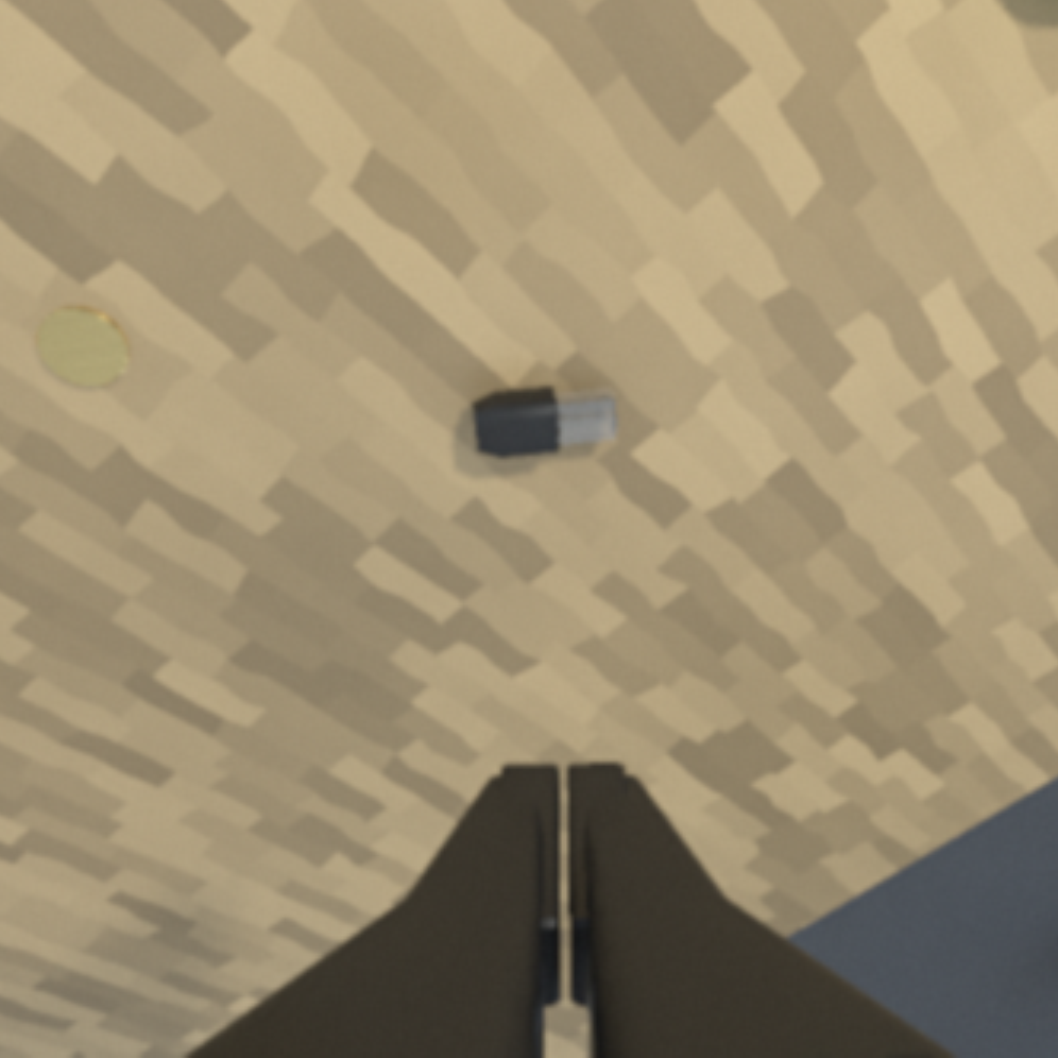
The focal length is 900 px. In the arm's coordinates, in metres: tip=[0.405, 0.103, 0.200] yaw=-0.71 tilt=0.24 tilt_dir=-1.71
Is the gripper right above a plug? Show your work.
Plug: at (540, 419)
Spot straight below the gripper: (484, 328)
Gap right in the picture ≈ 0.012 m
Gap up in the picture ≈ -0.020 m
Picture right, in the arm's axes = (cos(yaw), sin(yaw)) = (cos(-0.71), sin(-0.71)) = (0.758, -0.652)
Picture up, in the arm's axes = (-sin(yaw), cos(yaw)) = (0.652, 0.758)
Move = gap right × picture right + gap up × picture up = 0.012 × (0.758, -0.652) + (-0.020) × (0.652, 0.758) = (-0.004, -0.023) m
Target = tip + move = (0.405, 0.103) + (-0.004, -0.023) = (0.401, 0.080) m
Length of the move = √((-0.004)² + (-0.023)²) = 0.023 m
Lined up (within 0.02 m)? 0.023 ≥ 0.02, so no
